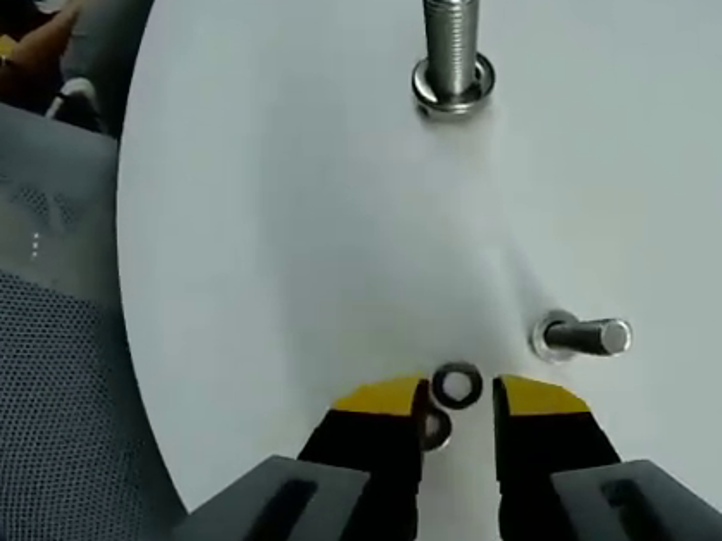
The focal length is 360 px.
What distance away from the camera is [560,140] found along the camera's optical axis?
13.4 cm

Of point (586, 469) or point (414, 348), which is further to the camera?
point (414, 348)

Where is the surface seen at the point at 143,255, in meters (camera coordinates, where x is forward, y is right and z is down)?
(0.179, -0.123, -0.003)

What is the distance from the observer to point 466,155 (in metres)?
0.143

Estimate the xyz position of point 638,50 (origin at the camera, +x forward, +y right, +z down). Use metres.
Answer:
(0.128, 0.147, -0.119)

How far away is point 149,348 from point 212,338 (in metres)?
0.048

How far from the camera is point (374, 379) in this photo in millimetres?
138

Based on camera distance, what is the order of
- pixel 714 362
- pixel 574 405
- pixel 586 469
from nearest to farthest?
pixel 586 469 < pixel 574 405 < pixel 714 362

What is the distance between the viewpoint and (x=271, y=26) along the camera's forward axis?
18.9cm

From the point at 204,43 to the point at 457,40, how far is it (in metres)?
0.192

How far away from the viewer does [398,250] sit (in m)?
0.143

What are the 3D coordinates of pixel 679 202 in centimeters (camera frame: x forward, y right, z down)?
(11.4, 14.0, -2.6)

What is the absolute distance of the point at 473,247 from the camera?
5.36 inches

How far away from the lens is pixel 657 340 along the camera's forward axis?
110 mm

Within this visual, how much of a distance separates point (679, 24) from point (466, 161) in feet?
0.609

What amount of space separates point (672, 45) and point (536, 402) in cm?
21.6

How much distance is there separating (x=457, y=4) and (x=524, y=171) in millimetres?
75

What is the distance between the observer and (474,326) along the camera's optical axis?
13.1 centimetres

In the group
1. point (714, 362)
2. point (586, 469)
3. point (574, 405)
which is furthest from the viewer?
point (714, 362)

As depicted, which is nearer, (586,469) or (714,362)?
(586,469)

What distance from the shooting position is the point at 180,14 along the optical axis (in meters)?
0.224

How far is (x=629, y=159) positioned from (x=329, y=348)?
0.504 feet
